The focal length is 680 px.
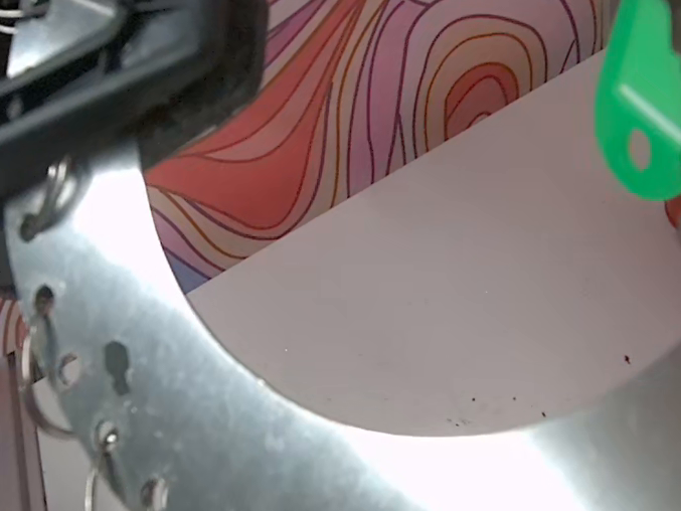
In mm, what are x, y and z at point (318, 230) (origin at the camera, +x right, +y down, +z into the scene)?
(-23, -21, 665)

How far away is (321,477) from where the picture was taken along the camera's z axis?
0.086 m

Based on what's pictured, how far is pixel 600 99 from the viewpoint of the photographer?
9.8cm

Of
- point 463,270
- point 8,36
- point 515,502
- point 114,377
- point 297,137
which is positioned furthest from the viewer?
point 297,137

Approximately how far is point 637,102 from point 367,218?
22.32 inches

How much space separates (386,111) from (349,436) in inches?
25.66

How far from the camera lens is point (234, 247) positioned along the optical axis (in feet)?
2.336

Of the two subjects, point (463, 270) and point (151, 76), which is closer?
point (151, 76)

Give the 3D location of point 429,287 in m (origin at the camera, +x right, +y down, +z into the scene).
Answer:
(0.075, 0.027, 0.577)

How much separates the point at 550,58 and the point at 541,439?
0.760m

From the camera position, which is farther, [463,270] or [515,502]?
[463,270]

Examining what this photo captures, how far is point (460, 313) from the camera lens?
54.7 centimetres

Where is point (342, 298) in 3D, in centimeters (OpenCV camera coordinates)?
(0.1, 3.7, 59.5)

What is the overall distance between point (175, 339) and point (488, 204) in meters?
0.555

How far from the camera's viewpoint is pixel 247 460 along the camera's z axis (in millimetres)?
90

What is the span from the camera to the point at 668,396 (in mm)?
72

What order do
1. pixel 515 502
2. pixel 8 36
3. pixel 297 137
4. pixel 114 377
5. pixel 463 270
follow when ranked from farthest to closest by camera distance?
pixel 297 137, pixel 463 270, pixel 8 36, pixel 114 377, pixel 515 502

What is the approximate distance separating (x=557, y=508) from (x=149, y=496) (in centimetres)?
5.6

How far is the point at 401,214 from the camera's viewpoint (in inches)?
25.48

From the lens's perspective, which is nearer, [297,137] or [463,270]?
[463,270]

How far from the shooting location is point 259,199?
700 millimetres

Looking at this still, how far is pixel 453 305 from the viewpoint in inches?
21.90
